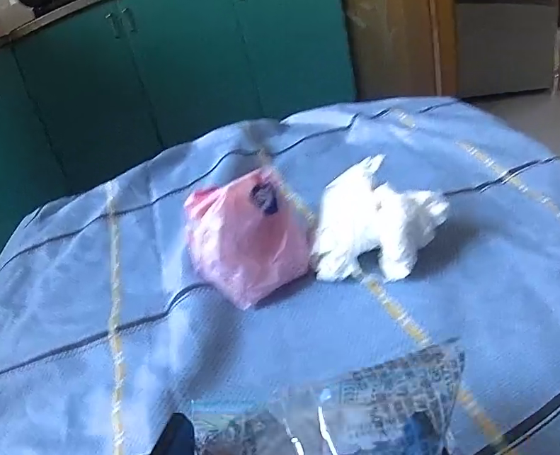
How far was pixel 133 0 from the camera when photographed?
4.661 ft

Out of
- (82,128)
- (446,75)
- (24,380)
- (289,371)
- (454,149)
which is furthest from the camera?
(82,128)

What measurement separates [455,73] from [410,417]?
61.78 inches

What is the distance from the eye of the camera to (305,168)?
0.384m

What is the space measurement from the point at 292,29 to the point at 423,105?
1.353 m

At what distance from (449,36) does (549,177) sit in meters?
1.245

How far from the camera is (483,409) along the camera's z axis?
0.163 m

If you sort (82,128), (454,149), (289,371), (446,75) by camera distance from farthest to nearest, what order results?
(82,128) > (446,75) > (454,149) > (289,371)

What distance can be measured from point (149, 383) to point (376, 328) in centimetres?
12.3

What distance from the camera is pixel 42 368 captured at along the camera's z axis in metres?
0.240

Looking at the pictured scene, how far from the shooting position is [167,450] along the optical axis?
0.298 ft

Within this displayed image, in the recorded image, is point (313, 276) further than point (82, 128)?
No

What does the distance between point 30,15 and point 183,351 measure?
7.050 ft

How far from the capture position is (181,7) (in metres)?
1.486

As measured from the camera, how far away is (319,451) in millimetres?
90

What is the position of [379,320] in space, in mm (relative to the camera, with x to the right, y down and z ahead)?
(52, 48, 220)

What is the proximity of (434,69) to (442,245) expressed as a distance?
115.1 cm

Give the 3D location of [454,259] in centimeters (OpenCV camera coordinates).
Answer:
(10.4, 1.7, 24.6)

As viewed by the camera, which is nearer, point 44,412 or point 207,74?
point 44,412

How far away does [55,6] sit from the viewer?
1.480m

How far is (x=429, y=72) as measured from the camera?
1.255 meters

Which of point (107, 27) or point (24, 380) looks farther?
point (107, 27)

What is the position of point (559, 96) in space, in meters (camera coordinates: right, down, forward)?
(1.415, -0.754, 1.862)
